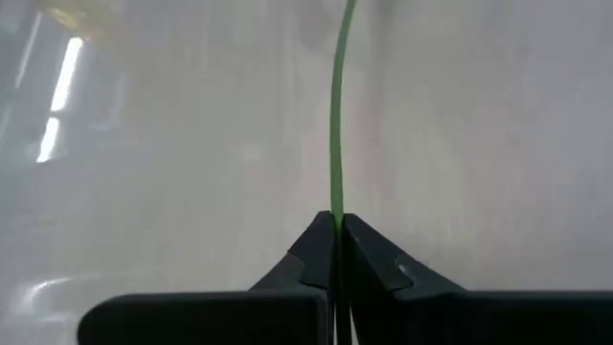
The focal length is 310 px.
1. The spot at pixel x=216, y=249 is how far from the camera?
0.176 m
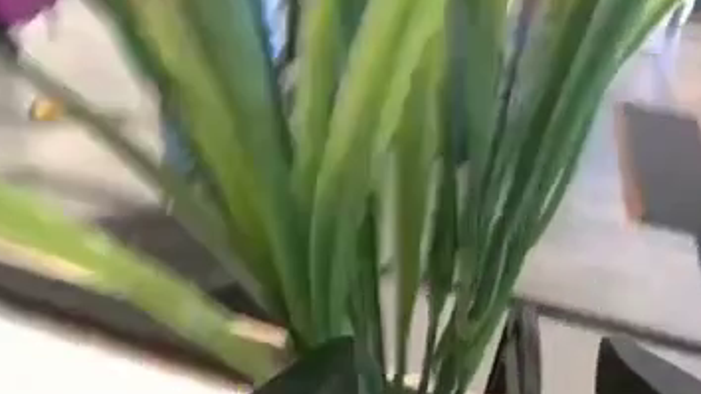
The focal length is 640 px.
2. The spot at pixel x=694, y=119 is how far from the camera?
3.505 m
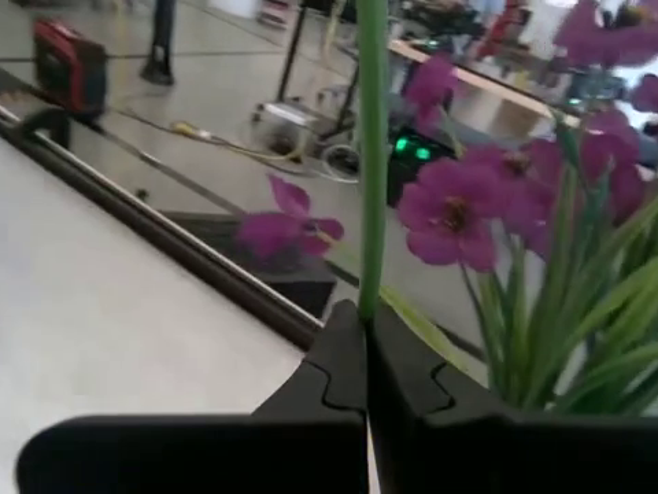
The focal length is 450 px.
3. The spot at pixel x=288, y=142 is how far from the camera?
3.015 m
